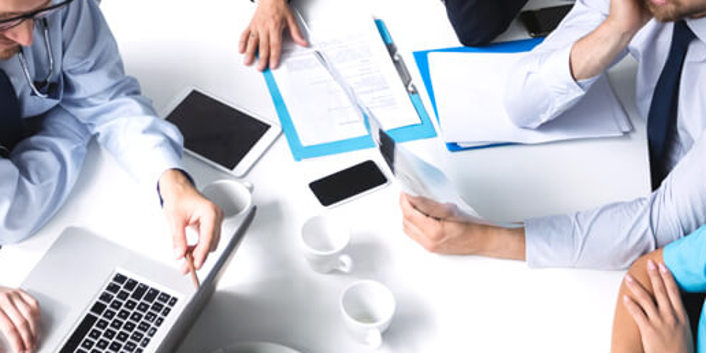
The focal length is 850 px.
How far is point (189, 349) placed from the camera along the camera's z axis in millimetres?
1315

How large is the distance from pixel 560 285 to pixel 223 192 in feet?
1.93

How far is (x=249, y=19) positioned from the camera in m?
1.84

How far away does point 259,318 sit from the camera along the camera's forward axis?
136 cm

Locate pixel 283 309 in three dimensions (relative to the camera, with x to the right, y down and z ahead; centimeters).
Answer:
(-11, 21, 137)

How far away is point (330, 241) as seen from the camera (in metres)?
1.43

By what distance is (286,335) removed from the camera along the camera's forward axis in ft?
4.41

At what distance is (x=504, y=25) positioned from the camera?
1.88 metres

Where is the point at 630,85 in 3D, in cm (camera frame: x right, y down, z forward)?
(57, -19, 182)

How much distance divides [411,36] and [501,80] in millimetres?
227

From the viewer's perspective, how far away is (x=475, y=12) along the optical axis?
5.87ft

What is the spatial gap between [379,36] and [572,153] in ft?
1.55

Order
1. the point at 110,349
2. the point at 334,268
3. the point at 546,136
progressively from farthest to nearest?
the point at 546,136
the point at 334,268
the point at 110,349

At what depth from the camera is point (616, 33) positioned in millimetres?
1637

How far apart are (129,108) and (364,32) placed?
0.57 metres

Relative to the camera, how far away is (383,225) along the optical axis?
4.93ft

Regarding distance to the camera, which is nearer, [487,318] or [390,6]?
[487,318]

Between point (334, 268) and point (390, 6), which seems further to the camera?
point (390, 6)

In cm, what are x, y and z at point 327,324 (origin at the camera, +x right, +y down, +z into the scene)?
(-4, 23, 136)

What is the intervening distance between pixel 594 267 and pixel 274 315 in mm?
553

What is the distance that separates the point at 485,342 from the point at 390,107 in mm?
533

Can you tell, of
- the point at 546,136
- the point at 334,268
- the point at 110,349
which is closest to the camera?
the point at 110,349
